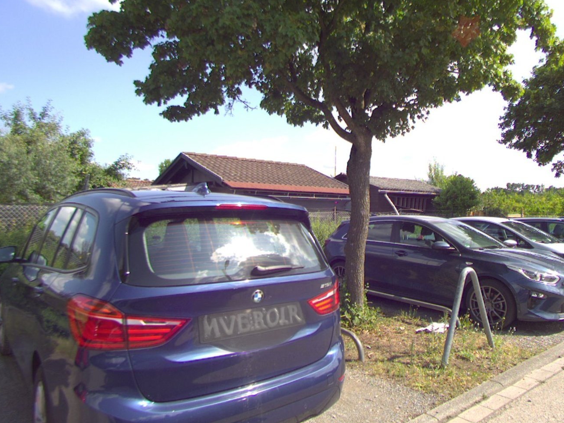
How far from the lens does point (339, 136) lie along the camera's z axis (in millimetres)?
5629

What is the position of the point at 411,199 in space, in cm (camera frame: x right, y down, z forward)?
(545, -48, 1772)

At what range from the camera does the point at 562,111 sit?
13793mm

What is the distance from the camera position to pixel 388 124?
5165mm

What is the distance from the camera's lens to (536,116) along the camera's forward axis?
15.1m

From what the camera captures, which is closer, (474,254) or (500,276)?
(500,276)

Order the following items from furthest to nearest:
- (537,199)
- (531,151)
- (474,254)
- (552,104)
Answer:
(537,199)
(531,151)
(552,104)
(474,254)

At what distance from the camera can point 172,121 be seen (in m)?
5.60

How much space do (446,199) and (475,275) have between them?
12.8m

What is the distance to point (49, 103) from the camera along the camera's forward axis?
17.0 metres

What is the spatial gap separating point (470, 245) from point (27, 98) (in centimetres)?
1665

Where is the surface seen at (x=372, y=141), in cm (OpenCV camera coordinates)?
(116, -85, 541)

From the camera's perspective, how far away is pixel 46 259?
14.3 ft

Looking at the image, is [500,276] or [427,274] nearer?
[500,276]

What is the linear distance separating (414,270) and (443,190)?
12819 mm

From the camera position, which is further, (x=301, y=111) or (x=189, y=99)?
(x=301, y=111)

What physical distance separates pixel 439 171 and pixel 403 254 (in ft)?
157

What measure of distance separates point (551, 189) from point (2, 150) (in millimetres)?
38570

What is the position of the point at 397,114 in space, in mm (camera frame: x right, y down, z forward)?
(1422, -1155, 5224)

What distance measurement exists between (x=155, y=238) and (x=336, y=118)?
3.81 metres

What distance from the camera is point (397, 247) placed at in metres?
6.74

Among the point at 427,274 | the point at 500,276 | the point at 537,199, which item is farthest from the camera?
the point at 537,199

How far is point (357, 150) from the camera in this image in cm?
556
